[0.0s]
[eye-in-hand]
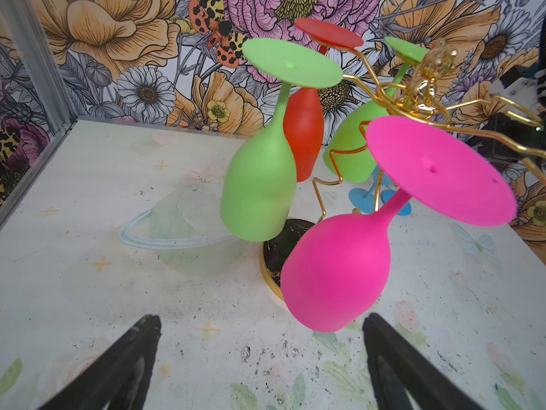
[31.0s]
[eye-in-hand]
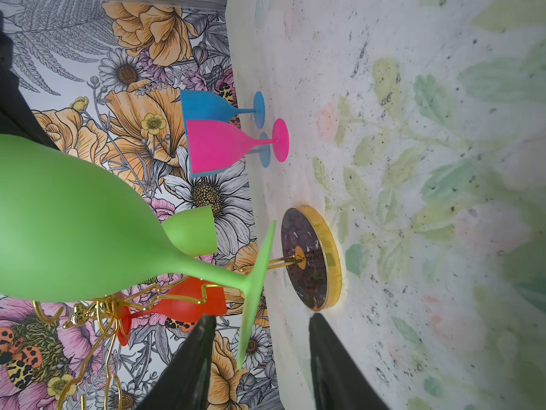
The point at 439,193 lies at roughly 0.182 m from the camera.
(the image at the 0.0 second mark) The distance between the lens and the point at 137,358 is 0.077 m.
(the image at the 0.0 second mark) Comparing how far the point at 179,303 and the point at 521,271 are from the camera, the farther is the point at 521,271.
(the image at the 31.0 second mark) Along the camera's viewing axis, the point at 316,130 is 0.320 m out.
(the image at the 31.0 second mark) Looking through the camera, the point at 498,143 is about 0.145 m away.
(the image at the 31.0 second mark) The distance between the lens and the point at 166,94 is 0.654 m.
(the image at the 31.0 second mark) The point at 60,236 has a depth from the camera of 0.095 m.
